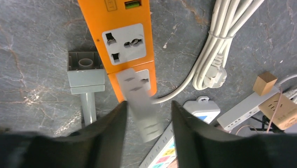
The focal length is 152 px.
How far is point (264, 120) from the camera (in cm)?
52.1
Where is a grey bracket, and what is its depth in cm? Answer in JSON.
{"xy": [85, 77], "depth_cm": 13.8}
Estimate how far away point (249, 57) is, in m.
0.264
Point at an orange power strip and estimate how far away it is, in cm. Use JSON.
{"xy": [119, 21], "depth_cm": 11.2}
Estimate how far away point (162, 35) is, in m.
0.173
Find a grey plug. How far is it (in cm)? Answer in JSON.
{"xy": [148, 122], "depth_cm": 12.7}
